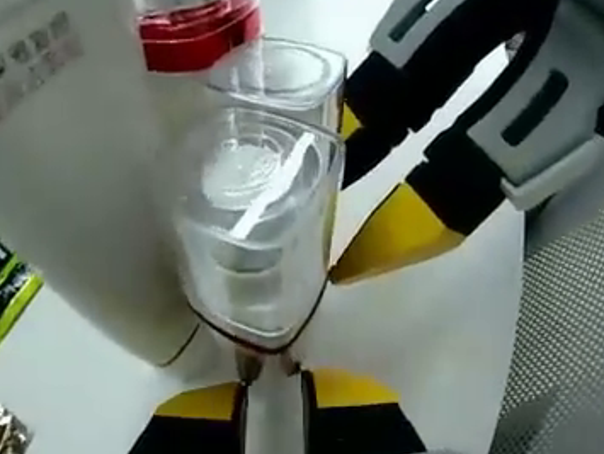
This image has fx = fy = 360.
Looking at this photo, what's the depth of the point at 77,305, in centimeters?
7.3
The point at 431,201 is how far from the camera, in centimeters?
9.8
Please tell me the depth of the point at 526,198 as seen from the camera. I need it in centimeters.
8.4
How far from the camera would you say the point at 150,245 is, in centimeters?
8.3
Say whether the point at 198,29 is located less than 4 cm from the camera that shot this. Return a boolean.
False
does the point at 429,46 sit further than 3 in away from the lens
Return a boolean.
True
